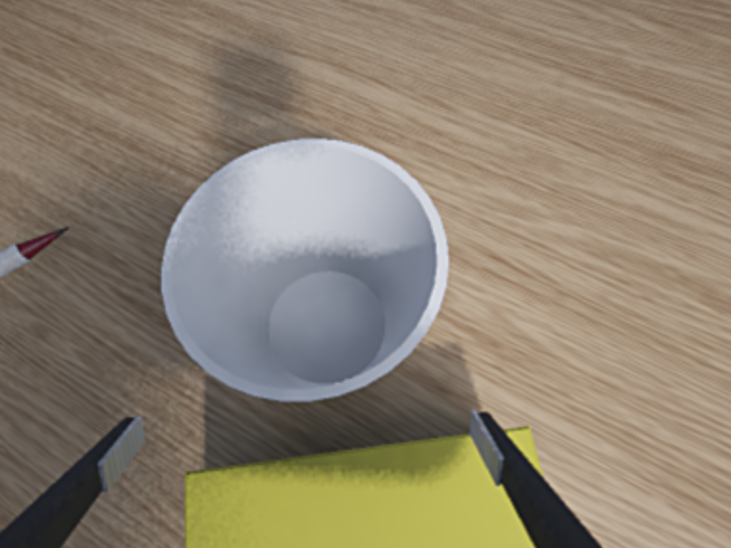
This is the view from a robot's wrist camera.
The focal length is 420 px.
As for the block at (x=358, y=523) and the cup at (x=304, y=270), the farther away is the cup.
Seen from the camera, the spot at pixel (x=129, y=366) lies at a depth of 189 mm.
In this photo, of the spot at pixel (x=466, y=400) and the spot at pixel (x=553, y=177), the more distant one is the spot at pixel (x=553, y=177).
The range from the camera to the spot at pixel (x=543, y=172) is 230 mm.
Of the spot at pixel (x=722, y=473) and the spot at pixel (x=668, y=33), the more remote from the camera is the spot at pixel (x=668, y=33).
